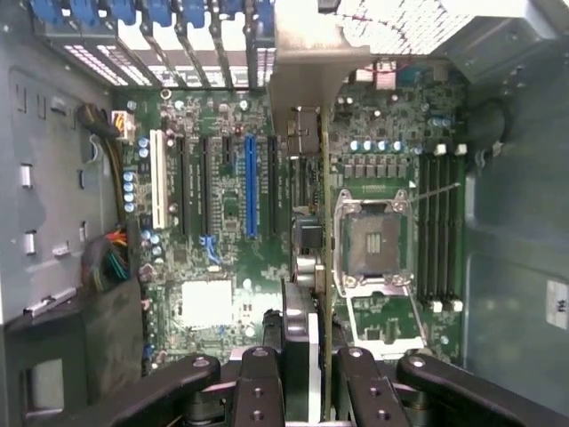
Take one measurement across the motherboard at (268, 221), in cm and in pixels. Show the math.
Actual span ≈ 30.6 cm
Endpoints: (140, 225), (463, 215)
Span in pixels = sqrt((463 - 140)^2 + (225 - 215)^2) = 323 px
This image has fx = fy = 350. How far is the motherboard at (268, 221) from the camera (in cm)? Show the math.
Distance = focal length * actual span / span in pixels = 350 * 30.6 / 323 = 33.2 cm
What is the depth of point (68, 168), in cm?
24.2
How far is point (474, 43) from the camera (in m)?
0.246
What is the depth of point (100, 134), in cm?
25.8
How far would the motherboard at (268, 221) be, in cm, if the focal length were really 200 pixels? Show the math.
Distance = focal length * actual span / span in pixels = 200 * 30.6 / 323 = 18.9 cm
